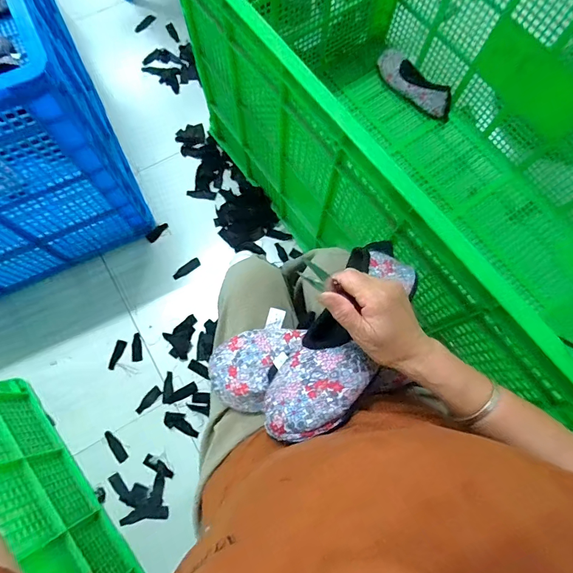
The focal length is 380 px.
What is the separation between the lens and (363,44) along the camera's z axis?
124.3 centimetres

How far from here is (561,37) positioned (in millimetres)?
864

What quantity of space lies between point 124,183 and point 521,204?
109.5cm

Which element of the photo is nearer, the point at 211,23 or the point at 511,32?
the point at 211,23

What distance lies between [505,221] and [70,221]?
44.61 inches

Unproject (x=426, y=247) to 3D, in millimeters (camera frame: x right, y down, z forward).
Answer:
(194, -55, 521)

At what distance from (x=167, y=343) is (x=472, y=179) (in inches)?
38.42

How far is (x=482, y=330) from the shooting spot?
54.3cm

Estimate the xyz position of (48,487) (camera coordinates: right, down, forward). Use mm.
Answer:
(-460, 387, 729)

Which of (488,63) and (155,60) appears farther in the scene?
(155,60)

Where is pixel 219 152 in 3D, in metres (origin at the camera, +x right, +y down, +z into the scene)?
(-0.195, -0.391, 1.101)

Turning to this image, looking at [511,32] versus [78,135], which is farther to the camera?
[511,32]

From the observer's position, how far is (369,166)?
508 mm

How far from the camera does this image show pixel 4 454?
70.0 cm

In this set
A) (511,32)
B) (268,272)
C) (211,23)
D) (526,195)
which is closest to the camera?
(268,272)

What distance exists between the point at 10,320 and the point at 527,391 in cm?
112.4

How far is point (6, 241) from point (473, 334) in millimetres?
928

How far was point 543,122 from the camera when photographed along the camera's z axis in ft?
3.345

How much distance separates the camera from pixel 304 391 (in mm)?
366

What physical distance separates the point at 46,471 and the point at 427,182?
1.164m

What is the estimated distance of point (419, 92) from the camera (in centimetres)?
116.0

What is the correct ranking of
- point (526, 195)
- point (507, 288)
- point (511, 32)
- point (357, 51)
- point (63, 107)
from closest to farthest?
point (507, 288) → point (63, 107) → point (511, 32) → point (526, 195) → point (357, 51)

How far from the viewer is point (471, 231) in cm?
106.5
